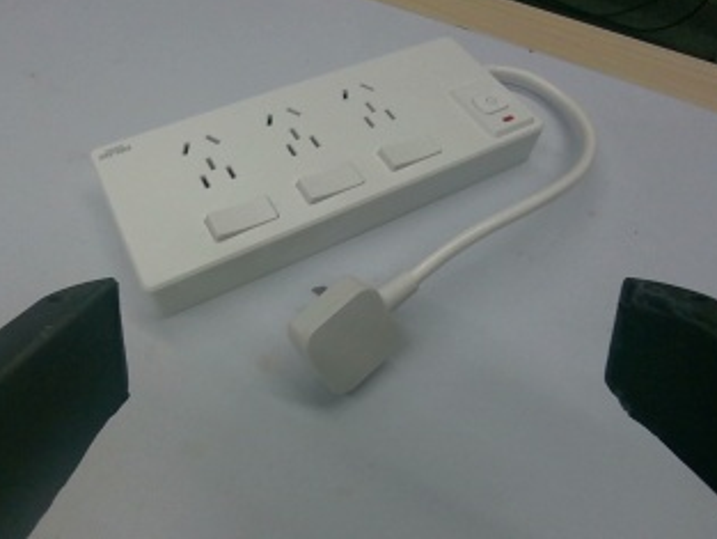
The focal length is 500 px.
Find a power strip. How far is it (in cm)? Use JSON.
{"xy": [248, 184], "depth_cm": 22.6}
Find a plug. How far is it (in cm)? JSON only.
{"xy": [344, 331], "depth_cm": 18.3}
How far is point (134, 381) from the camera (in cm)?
19.9
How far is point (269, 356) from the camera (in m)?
0.21
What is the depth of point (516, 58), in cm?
32.5
